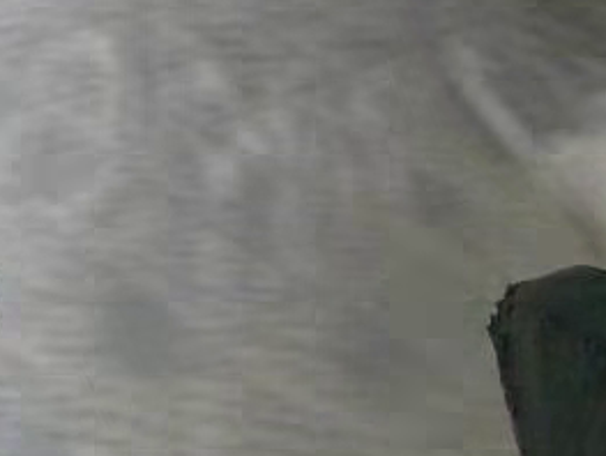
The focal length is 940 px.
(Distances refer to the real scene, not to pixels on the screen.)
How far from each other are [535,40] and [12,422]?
2.390 ft

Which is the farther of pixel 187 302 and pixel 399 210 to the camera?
pixel 399 210

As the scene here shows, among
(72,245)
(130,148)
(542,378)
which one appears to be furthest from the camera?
(130,148)

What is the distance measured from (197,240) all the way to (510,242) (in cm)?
23.4

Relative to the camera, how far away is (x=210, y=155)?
72.6cm

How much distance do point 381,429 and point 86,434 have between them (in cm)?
16.4

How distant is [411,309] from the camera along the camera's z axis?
625mm

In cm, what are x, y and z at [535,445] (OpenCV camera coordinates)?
(2.3, 2.2, 10.0)

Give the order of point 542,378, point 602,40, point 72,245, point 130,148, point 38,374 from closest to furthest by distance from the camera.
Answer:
point 542,378 → point 38,374 → point 72,245 → point 130,148 → point 602,40

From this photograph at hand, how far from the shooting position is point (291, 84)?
33.27 inches

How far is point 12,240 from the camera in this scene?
0.598 meters

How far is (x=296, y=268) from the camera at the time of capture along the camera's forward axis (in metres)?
0.636

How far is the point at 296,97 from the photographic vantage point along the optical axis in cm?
82.8

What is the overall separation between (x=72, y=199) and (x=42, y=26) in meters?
0.270

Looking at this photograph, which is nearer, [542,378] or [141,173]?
[542,378]

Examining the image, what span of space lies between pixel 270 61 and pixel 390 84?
111mm

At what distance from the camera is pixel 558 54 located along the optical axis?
3.288 ft

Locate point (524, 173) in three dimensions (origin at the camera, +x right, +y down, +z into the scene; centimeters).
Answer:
(17.6, -4.3, 79.7)

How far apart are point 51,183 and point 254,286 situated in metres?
0.171

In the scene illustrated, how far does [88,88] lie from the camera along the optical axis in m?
0.772

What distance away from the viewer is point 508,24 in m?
1.040

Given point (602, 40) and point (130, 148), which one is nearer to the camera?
point (130, 148)

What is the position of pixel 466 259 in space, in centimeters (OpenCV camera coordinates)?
(11.2, 2.2, 68.5)
